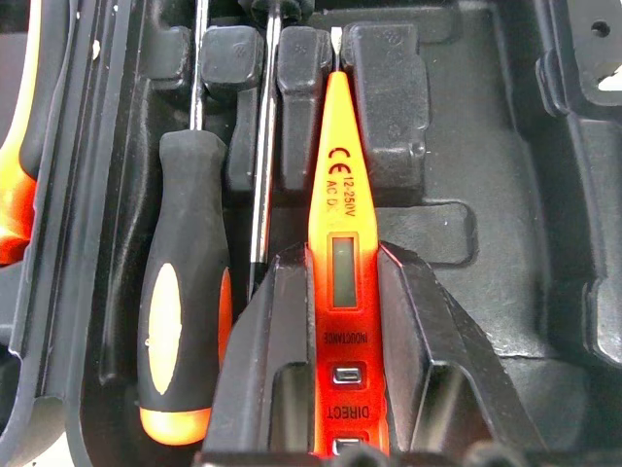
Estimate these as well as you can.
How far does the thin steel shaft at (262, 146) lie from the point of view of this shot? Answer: The thin steel shaft at (262, 146) sits about 11cm away.
